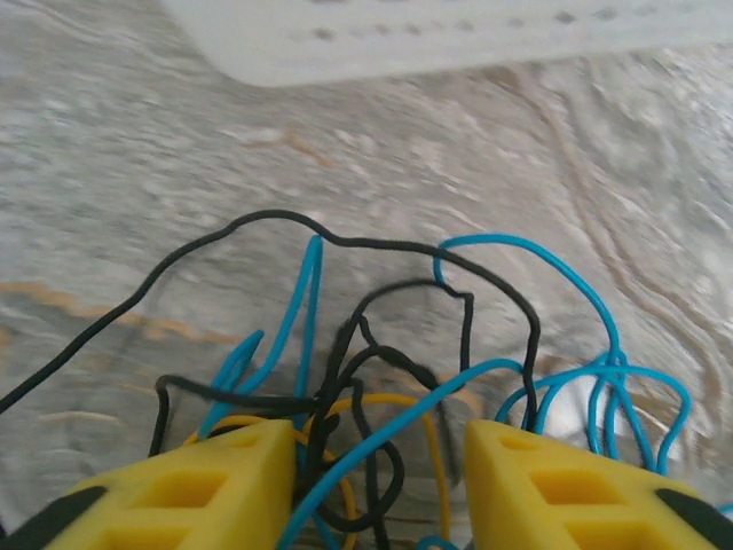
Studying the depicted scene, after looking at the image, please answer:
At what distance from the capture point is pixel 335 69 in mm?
116

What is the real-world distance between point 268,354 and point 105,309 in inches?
1.40

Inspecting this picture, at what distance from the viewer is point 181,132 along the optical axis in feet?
0.345

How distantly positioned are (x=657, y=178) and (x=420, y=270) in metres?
0.080

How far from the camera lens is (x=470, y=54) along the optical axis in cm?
12.5

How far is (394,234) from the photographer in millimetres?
112

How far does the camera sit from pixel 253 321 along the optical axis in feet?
0.331

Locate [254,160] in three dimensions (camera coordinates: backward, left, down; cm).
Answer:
(-10.8, 2.8, -2.7)

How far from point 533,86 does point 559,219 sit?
4.0 cm

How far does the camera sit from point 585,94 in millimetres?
132

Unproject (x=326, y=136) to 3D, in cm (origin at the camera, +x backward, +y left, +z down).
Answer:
(-11.2, 1.1, -3.5)

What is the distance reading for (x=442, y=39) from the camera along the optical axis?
0.123m

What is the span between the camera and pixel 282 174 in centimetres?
10.8

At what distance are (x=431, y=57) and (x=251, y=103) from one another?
0.051 metres

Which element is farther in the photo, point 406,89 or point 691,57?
point 691,57
